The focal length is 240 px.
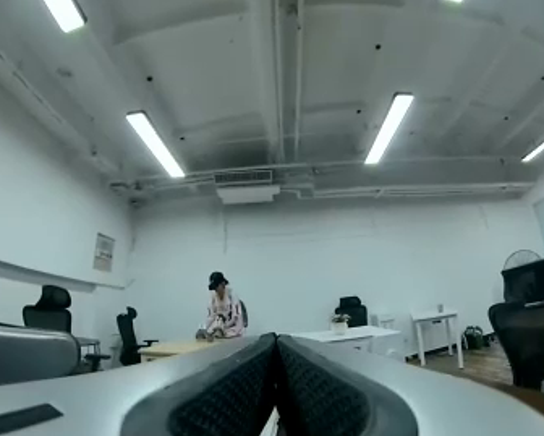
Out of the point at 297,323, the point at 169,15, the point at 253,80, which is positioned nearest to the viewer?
the point at 169,15

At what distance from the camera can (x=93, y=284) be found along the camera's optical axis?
11.246ft

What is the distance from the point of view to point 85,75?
7.128 feet

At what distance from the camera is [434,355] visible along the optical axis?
3.344 metres

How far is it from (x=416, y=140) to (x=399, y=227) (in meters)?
1.698

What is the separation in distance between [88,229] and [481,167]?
7.628 metres

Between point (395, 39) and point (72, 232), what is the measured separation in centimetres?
499.0

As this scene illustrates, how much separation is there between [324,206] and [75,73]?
13.846 ft

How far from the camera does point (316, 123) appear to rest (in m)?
3.670

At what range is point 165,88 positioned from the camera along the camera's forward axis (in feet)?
8.839

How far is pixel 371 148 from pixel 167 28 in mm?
2684

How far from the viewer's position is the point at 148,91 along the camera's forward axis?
8.734 ft

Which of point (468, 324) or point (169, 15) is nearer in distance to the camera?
point (169, 15)

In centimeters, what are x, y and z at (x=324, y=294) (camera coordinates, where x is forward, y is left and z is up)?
(395.7, -88.1, -128.3)

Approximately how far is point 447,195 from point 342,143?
2465 millimetres

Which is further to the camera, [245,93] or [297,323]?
[297,323]

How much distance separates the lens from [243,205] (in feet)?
15.086

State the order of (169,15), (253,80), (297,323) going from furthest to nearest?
(297,323) > (253,80) > (169,15)

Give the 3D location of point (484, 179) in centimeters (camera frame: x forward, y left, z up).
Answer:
(419.0, -453.8, 84.0)

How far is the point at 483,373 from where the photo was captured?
2139mm

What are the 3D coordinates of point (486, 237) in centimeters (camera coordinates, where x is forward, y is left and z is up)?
(393.0, -428.3, -38.7)

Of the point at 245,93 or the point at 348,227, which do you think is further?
the point at 348,227

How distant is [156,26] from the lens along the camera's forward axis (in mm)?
1900
